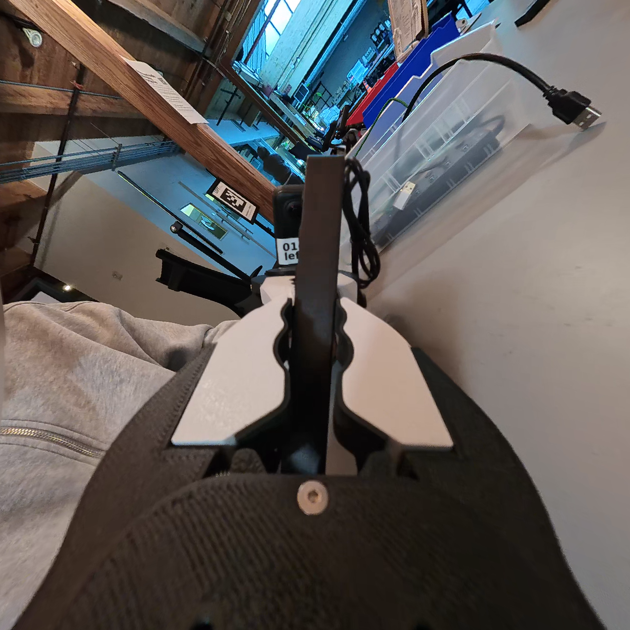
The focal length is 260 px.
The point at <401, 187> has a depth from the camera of 32.3 centimeters.
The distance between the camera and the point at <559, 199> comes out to 19.9 centimeters.
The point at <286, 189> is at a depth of 25.5 centimeters.
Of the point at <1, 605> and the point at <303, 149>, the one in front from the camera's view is the point at <1, 605>.
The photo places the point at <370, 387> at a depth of 7.9 centimeters.
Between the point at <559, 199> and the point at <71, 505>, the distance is 46.8 centimeters.
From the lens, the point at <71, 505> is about 22.8 centimeters away.
